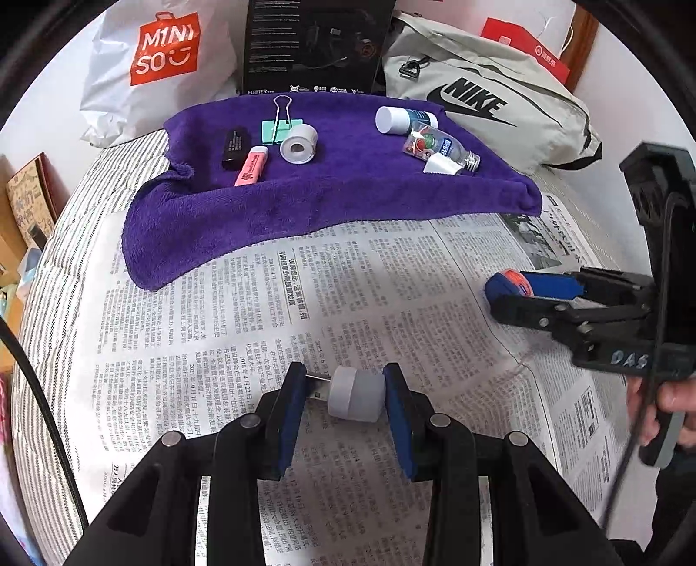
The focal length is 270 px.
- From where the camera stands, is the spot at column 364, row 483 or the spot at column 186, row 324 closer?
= spot at column 364, row 483
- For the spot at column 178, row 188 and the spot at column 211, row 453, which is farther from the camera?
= spot at column 178, row 188
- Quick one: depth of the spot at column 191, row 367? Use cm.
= 11.7
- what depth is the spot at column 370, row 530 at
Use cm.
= 8.5
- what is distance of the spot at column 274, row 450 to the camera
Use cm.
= 6.8
